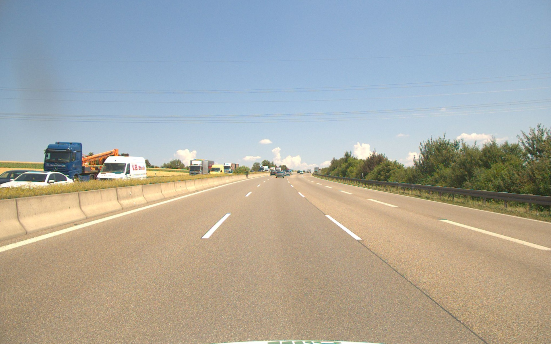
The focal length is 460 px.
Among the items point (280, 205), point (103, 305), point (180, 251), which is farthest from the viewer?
point (280, 205)

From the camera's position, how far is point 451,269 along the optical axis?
764cm

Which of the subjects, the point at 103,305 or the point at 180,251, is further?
the point at 180,251

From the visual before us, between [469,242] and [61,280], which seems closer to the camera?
[61,280]

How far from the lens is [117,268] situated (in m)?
7.27

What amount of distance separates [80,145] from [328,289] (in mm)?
42813

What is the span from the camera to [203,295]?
5.71 metres

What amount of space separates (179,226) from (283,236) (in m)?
3.42

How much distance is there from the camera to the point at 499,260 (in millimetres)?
8449

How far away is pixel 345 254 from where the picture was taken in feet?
29.0

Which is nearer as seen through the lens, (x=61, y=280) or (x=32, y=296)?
(x=32, y=296)

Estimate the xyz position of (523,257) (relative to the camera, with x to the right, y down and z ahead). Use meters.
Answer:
(4.65, 1.61, 8.85)

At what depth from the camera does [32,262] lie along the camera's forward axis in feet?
24.9

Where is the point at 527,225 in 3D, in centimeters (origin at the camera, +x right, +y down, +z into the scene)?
(763, 167, 1429)

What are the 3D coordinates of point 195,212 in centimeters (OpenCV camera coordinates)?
(-314, 153, 1712)

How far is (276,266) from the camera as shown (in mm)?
7593

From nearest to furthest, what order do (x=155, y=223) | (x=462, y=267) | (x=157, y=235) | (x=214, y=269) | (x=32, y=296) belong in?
(x=32, y=296)
(x=214, y=269)
(x=462, y=267)
(x=157, y=235)
(x=155, y=223)

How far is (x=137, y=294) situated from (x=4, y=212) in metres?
6.18

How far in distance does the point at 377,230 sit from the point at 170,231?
546 cm

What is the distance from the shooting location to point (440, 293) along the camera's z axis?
5.99 meters

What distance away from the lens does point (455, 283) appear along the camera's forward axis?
6.58 meters

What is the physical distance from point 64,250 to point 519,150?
31.7 metres

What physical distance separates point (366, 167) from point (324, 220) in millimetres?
54847
